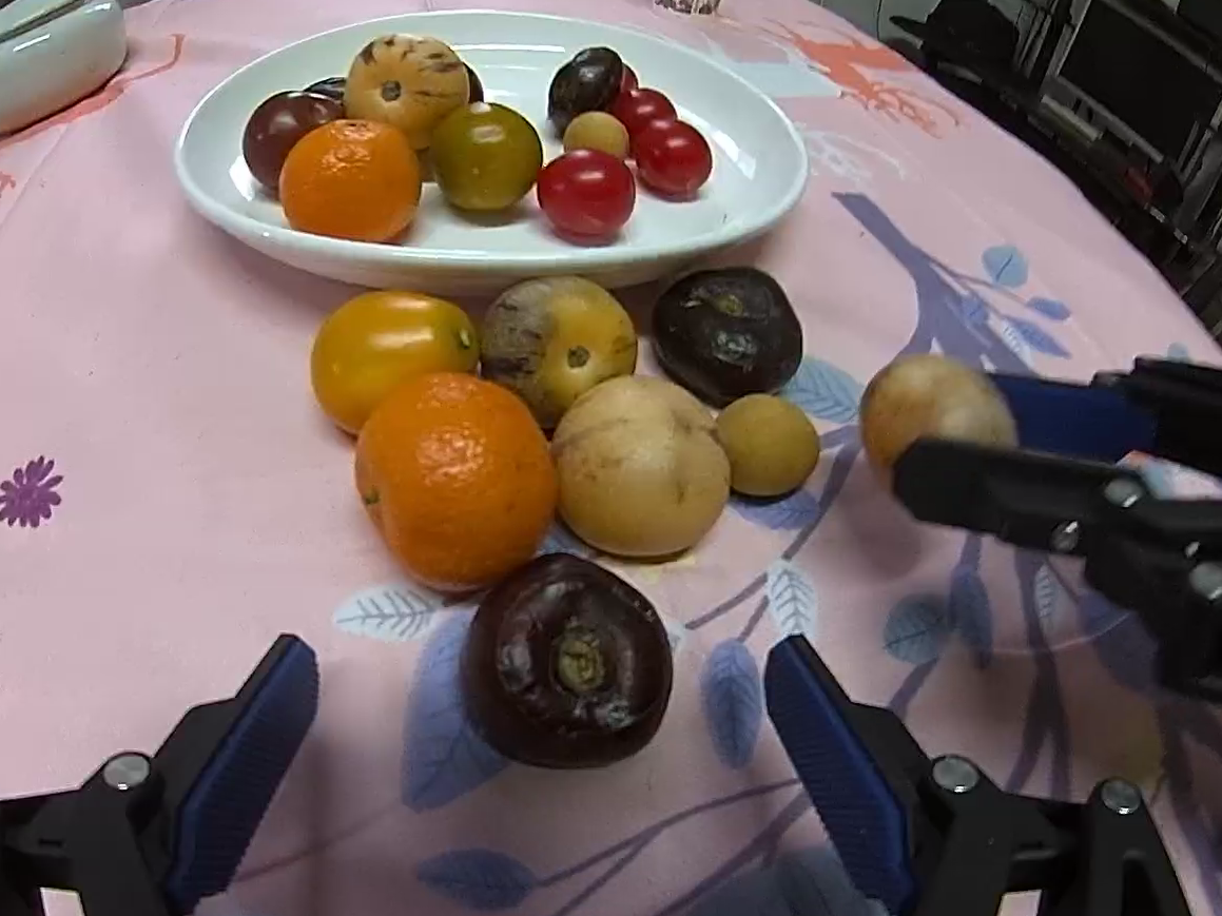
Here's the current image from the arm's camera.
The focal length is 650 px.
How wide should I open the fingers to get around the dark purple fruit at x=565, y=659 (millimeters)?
About 40 millimeters.

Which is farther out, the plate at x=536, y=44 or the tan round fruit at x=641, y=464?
The plate.

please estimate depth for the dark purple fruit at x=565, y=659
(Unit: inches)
About 4.6 inches.

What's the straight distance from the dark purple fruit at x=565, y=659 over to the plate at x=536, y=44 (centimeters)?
About 32.8 centimeters.

